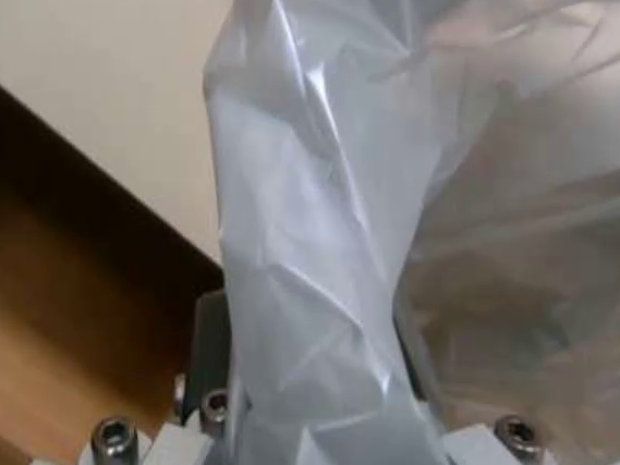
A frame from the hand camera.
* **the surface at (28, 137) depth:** 56.7 cm
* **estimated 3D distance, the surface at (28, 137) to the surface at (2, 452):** 28.9 cm
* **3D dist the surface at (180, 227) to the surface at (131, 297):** 29.5 cm
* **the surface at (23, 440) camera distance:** 38.6 cm
